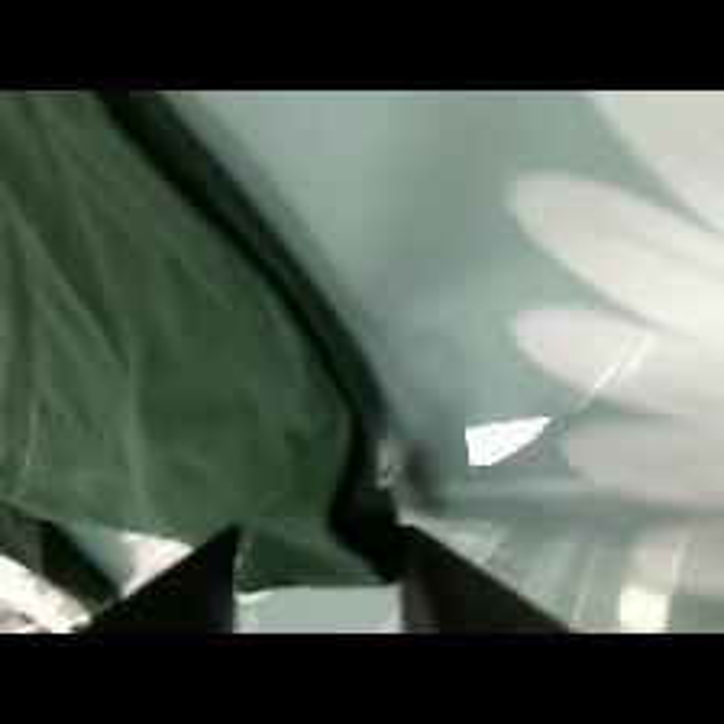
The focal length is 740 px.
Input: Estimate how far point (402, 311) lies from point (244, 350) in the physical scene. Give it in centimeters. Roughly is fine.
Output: About 5 centimeters, straight-line.
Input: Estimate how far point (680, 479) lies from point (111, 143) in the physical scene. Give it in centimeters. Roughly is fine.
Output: About 13 centimeters, straight-line.
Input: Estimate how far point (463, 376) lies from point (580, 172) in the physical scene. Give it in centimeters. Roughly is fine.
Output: About 5 centimeters, straight-line.
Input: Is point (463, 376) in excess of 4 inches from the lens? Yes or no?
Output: Yes.
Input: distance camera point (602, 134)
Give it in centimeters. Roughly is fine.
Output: I'd estimate 10 centimeters.
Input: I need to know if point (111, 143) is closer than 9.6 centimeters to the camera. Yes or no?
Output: No.
